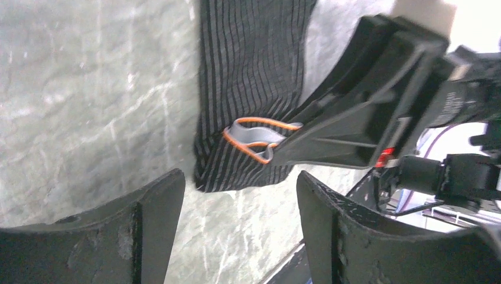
[request] Tell me the gap between the fingertips and the striped cloth at (253, 29).
[a] 8.0 inches
[b] 4.1 inches
[reply] b
